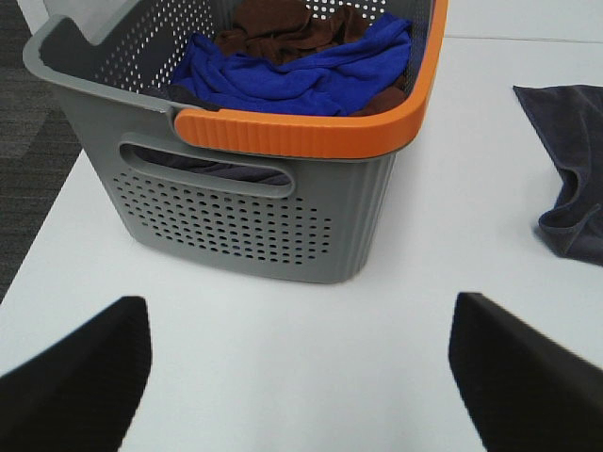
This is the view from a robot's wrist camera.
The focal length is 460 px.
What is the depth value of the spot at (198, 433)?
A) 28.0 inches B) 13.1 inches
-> B
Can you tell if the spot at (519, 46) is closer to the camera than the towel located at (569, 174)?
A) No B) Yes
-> A
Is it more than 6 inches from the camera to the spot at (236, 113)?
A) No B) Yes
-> B
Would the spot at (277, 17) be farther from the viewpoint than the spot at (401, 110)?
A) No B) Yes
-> B
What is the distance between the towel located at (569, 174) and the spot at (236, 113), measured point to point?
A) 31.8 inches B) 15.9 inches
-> B
